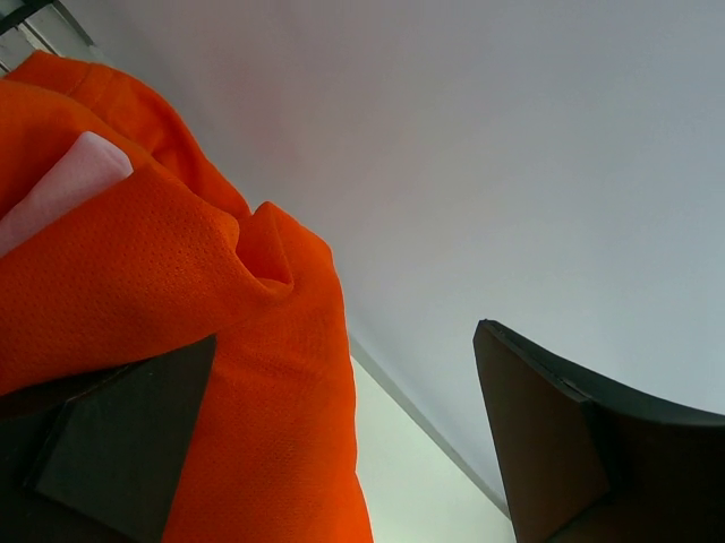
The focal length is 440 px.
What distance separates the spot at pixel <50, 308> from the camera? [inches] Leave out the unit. 3.5
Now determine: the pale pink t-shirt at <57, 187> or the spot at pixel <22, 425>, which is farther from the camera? pale pink t-shirt at <57, 187>
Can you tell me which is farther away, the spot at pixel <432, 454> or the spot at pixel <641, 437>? spot at pixel <432, 454>
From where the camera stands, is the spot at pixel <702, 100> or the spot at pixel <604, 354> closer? spot at pixel <702, 100>
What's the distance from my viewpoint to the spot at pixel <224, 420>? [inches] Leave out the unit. 5.7
